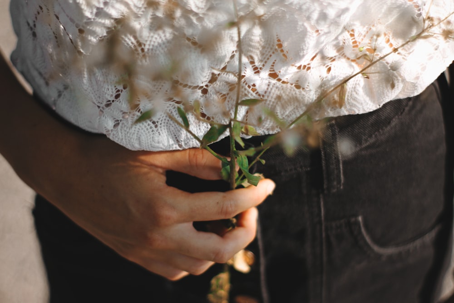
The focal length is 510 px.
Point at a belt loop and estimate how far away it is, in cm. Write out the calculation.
Location: (331, 160)
Edge pixels: (330, 121), (333, 192)
Apparent size = √((333 - 330)² + (192 - 121)²) = 71 px
Actual size ≈ 5.4 cm
Depth = focal length × actual size / apparent size = 510 × 5.4 / 71 = 38.8 cm
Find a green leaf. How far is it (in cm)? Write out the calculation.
Location: (246, 170)
Edge pixels: (238, 154), (256, 186)
Apparent size = √((256 - 238)² + (186 - 154)²) = 37 px
Actual size ≈ 2.3 cm
Depth = focal length × actual size / apparent size = 510 × 2.3 / 37 = 31.7 cm
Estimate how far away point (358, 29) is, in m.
0.331
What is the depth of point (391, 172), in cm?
41.2
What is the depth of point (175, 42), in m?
0.320
